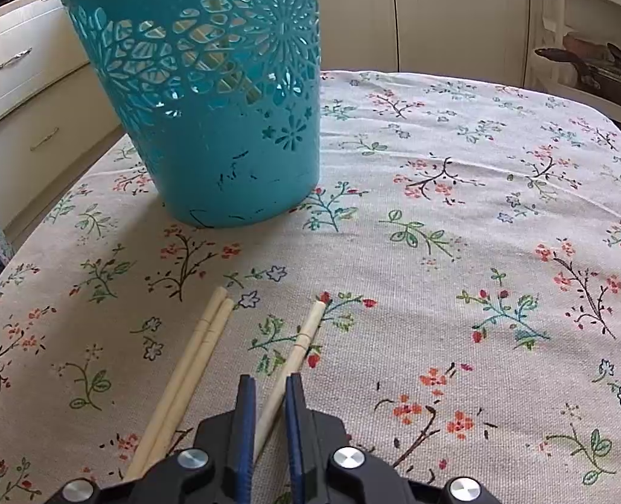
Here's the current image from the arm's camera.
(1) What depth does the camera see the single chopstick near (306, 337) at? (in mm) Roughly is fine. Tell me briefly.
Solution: Roughly 141 millimeters from the viewpoint.
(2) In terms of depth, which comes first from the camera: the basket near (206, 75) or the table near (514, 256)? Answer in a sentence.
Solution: The basket is closest.
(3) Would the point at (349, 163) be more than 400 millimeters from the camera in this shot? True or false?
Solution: False.
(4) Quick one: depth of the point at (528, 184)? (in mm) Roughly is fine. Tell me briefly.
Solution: About 206 millimeters from the camera.
